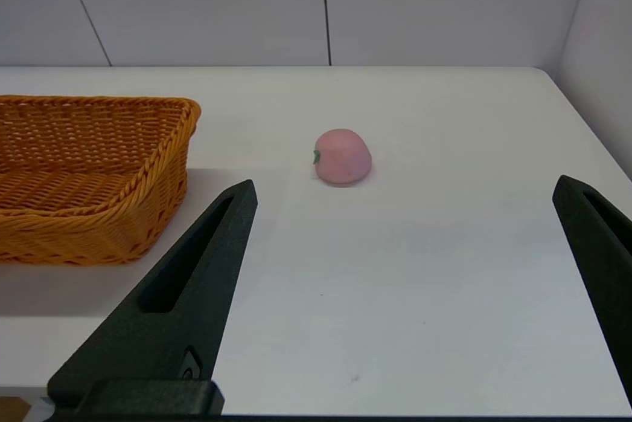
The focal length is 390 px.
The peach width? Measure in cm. 6.3cm
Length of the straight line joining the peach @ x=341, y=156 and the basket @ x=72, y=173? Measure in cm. 32.2cm
